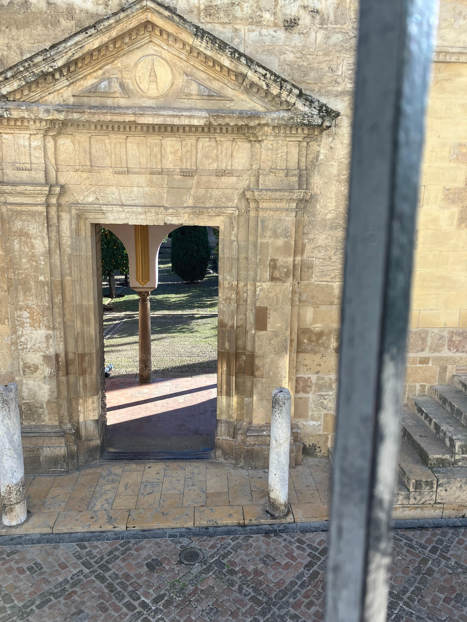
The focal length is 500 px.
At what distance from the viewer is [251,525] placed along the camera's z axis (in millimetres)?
5711

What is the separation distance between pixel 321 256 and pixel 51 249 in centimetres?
345

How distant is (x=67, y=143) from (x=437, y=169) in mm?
4716

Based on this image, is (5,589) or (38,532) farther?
(38,532)

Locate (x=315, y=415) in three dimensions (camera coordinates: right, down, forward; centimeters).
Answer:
(115, 147, 698)

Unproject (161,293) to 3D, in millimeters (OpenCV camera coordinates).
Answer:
(-3272, -810, 22578)

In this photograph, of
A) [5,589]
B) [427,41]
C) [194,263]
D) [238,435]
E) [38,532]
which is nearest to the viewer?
[427,41]

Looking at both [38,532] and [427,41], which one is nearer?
[427,41]

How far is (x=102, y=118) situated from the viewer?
5789mm

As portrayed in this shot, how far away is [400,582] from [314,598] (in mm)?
885

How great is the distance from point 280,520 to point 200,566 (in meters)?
1.14

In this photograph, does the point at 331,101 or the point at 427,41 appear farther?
the point at 331,101

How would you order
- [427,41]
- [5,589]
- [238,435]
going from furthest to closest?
[238,435] → [5,589] → [427,41]

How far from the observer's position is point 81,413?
675cm

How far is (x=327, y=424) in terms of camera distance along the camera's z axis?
7.04 metres

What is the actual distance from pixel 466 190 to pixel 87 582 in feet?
21.2

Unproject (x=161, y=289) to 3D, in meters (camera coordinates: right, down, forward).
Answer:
(-3.42, -1.05, 23.69)

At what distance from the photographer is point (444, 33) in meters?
6.12

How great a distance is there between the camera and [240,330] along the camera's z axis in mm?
6688

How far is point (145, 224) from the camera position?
859 centimetres

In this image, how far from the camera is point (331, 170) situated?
632cm

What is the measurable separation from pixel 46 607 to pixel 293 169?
5318 millimetres

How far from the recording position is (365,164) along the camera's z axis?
84 centimetres
